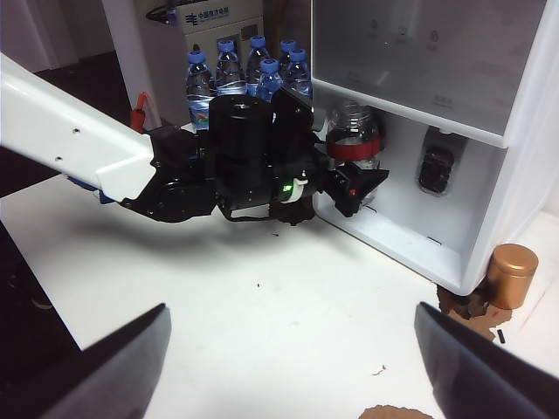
The camera depth at the point at 265,333 is 46.9 centimetres.
distance from the point at 88,30 to the point at 265,333 is roughly 392.7 centimetres
The camera is separated from the point at 88,30 by 354.6 centimetres.
The distance separating the point at 127,315 and the point at 458,349 is roughly 48.6 centimetres.
From where the picture was taken, the point at 233,173 is about 39.6 centimetres away.
The range from the camera to the point at 107,254 is 58.1 centimetres.
The camera sees the point at 127,315 at a depth of 49.6 centimetres.
The nearer to the camera, of the point at 458,349 and the point at 497,106, is the point at 458,349.
